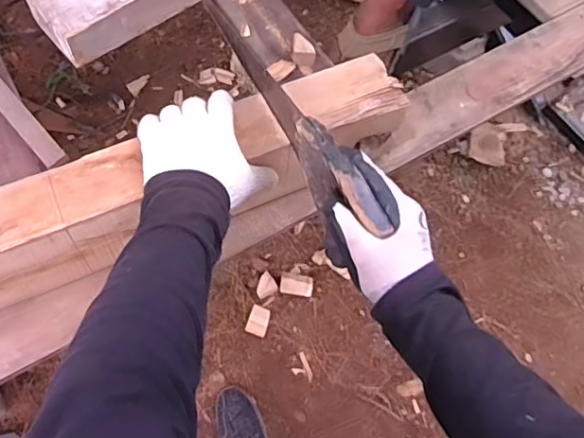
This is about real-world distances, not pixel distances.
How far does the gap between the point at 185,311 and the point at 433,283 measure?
8.23 inches

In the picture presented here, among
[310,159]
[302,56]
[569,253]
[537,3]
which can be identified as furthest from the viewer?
[569,253]

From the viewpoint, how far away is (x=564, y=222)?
1.610 m

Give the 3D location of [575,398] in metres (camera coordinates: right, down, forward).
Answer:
(0.665, 0.421, 1.417)

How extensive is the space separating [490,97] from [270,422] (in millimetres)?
914

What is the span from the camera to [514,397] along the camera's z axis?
432 mm

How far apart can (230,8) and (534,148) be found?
1.200 metres

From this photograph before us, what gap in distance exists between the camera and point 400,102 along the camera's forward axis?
63.5 centimetres

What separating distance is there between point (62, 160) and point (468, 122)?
0.564 m

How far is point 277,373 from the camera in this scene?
137.9 centimetres

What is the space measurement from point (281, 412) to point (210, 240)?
38.88 inches

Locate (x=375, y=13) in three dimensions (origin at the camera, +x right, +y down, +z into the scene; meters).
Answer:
(0.124, -0.321, 0.838)

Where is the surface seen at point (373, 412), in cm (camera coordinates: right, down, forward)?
(18.6, 46.2, 138.1)

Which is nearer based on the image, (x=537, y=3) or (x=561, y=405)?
(x=561, y=405)

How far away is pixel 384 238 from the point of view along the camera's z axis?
45.8cm

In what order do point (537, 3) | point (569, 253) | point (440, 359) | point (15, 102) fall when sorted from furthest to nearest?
point (569, 253), point (537, 3), point (15, 102), point (440, 359)

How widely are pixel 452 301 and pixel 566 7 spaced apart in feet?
2.204

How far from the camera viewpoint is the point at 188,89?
1.720 metres

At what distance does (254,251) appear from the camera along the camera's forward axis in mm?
1479

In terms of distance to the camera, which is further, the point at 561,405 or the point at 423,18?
the point at 423,18

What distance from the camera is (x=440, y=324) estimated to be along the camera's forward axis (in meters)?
0.451

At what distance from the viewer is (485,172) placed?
166.4cm
